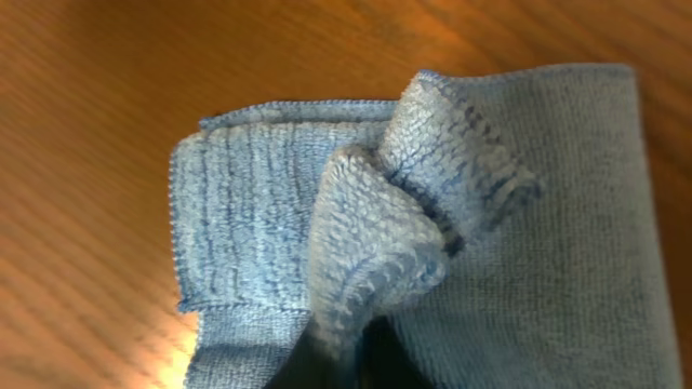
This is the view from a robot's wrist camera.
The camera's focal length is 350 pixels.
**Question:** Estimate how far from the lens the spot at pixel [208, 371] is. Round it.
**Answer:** 12 centimeters

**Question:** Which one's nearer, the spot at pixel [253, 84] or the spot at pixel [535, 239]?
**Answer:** the spot at pixel [535, 239]

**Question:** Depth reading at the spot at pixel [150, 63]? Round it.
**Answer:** 15 centimeters

